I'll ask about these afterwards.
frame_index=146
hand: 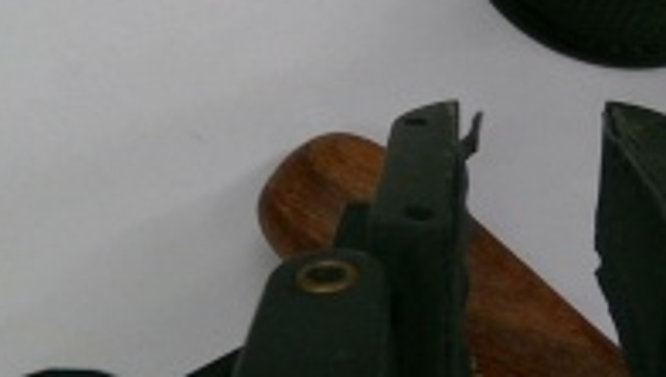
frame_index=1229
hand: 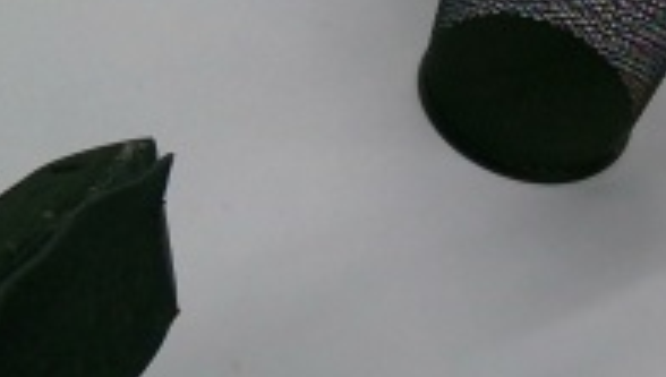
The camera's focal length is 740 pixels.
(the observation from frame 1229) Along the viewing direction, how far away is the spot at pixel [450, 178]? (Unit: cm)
24.9 centimeters or so.

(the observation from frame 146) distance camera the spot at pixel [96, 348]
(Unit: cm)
I'd estimate 15.7 centimeters.

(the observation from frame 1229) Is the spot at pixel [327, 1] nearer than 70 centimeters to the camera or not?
yes

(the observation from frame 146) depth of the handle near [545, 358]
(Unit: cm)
Close to 12.6 centimeters.

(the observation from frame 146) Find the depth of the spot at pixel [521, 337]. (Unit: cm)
About 12.8 centimeters from the camera.

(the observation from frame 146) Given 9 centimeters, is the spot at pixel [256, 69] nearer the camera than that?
no

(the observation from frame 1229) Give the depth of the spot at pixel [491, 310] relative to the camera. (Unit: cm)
About 22.0 centimeters.

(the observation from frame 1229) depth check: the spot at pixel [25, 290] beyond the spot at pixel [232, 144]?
no

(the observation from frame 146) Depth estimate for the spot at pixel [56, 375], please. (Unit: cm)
The spot at pixel [56, 375] sits about 6.9 centimeters away.

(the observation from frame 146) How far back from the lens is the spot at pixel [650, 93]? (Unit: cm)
Its depth is about 17.0 centimeters.

